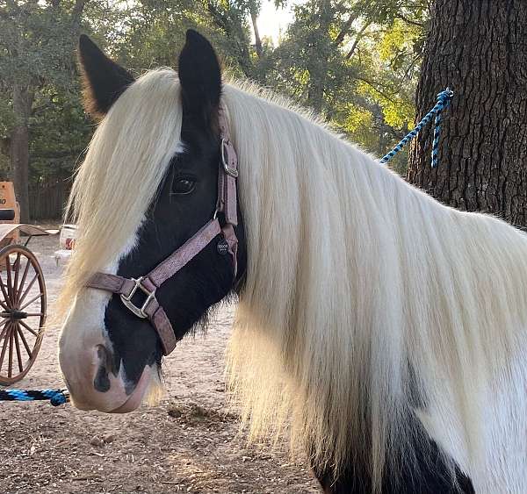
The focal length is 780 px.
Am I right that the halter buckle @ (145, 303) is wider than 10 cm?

No

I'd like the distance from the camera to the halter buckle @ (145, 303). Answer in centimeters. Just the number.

125.1

